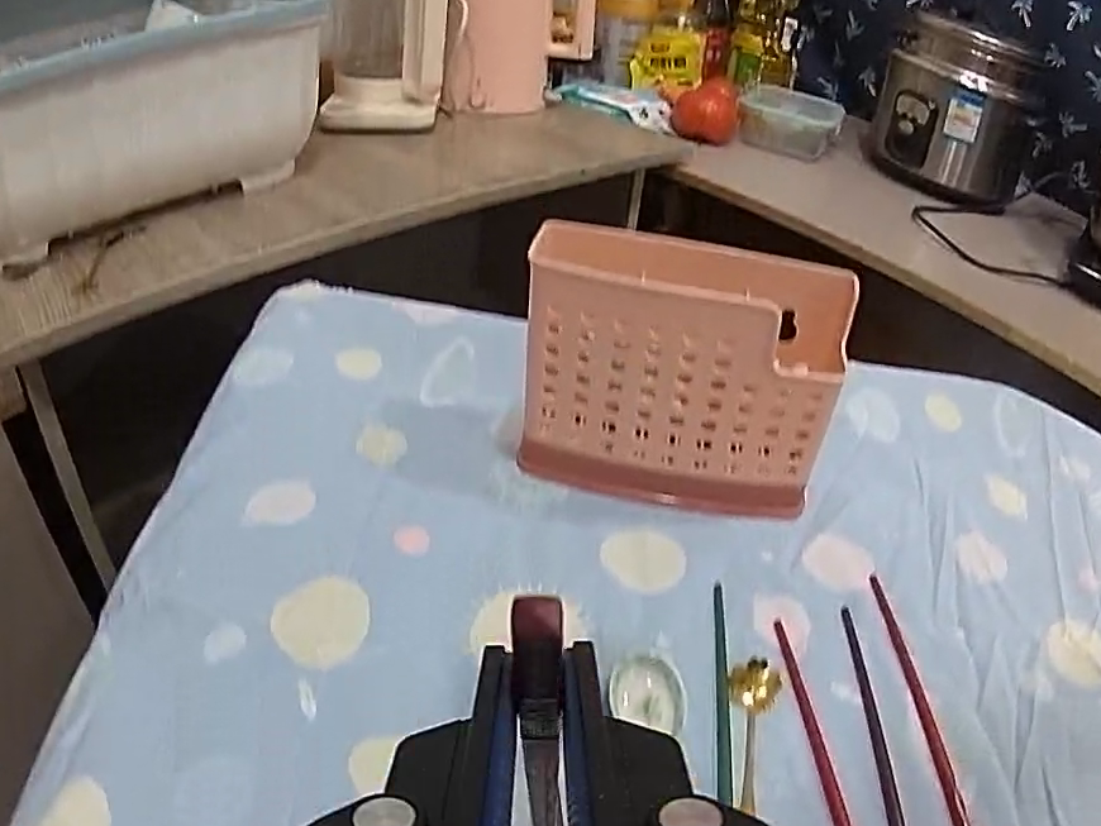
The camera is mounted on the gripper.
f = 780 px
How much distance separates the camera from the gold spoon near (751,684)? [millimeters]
I'd estimate 368 mm.
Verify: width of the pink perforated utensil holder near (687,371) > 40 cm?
no
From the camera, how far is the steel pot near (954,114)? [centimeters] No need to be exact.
I'd say 88 cm.
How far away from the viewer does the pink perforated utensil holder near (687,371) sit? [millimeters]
Approximately 425 mm.
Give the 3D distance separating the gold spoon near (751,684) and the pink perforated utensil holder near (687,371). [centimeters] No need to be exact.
They're about 17 cm apart.
